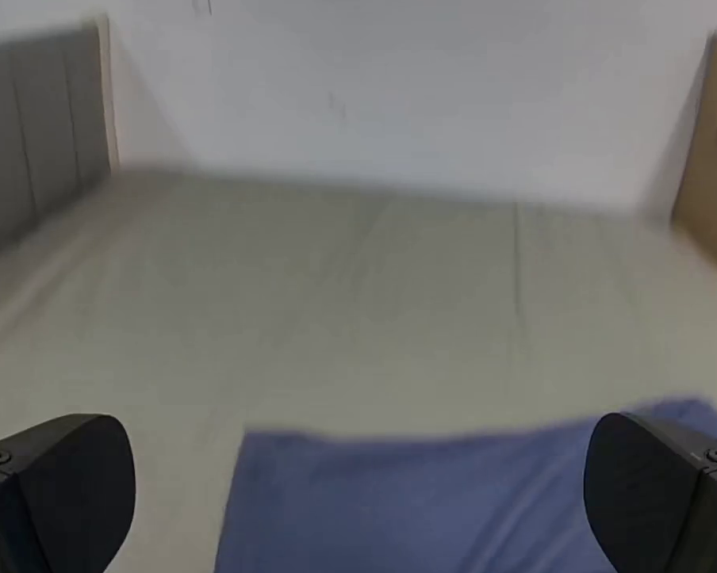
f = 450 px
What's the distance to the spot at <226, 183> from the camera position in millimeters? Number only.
978
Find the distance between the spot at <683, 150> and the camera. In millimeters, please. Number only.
927
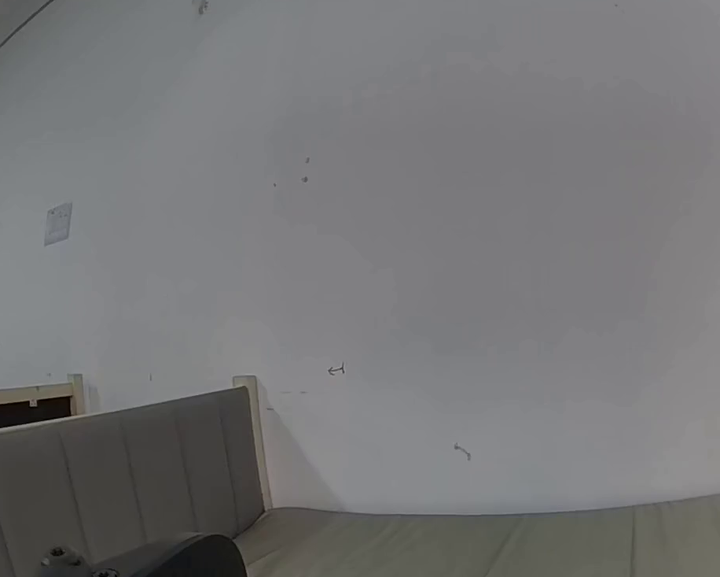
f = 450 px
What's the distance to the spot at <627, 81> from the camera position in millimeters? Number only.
987
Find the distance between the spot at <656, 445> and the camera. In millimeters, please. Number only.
884
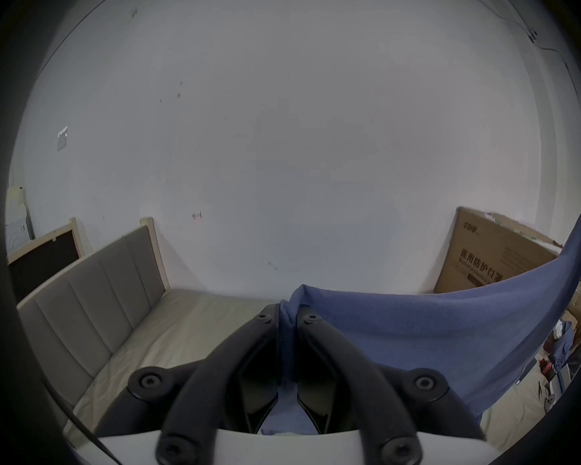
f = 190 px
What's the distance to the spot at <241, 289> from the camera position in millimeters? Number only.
839
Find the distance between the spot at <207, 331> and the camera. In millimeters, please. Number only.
652
